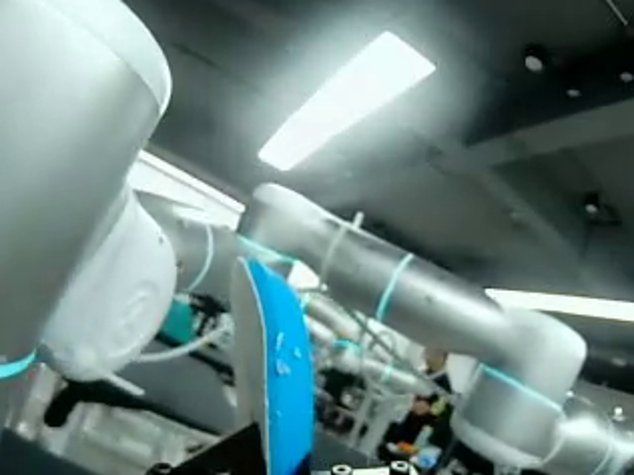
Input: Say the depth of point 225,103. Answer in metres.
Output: 3.22 m
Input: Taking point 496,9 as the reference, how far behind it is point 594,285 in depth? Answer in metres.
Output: 1.58 m
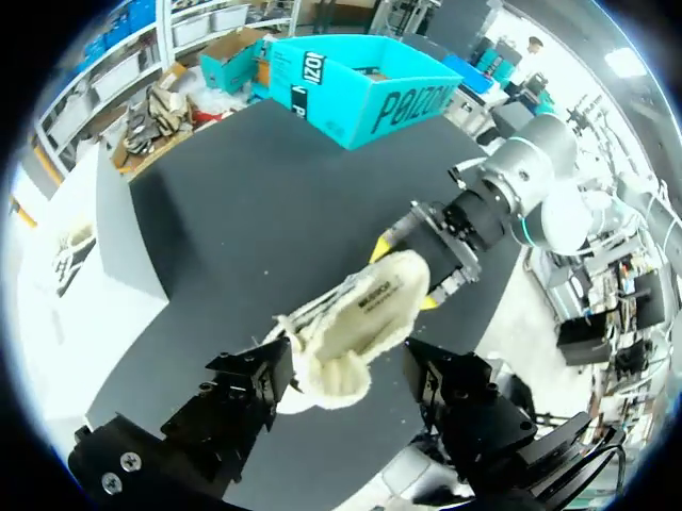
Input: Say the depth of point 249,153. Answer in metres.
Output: 0.35 m
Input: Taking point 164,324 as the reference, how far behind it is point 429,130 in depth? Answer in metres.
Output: 0.29 m
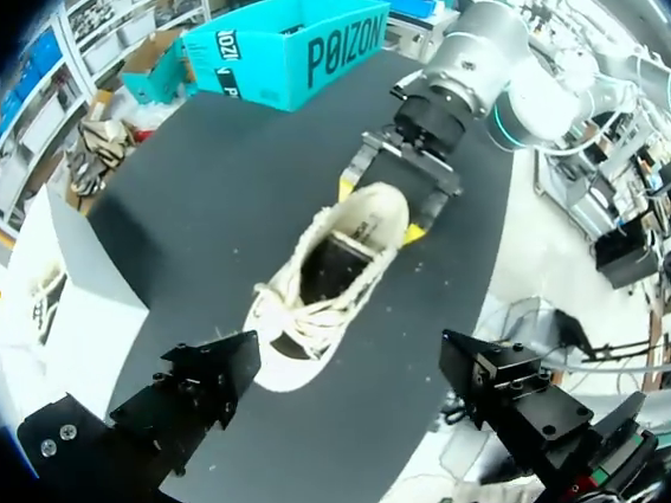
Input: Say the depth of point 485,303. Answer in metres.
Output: 0.99 m
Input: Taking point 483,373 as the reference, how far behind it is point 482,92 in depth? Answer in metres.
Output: 0.14 m
